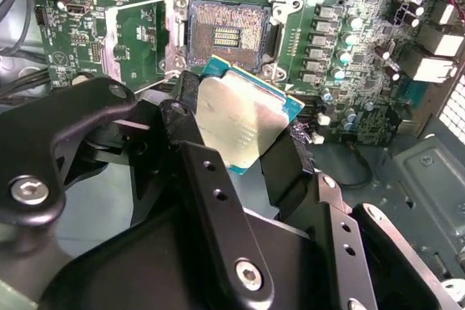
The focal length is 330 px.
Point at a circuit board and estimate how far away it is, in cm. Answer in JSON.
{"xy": [318, 13], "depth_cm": 23.8}
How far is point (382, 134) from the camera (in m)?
0.301
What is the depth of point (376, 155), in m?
0.295
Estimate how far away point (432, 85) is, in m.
0.254
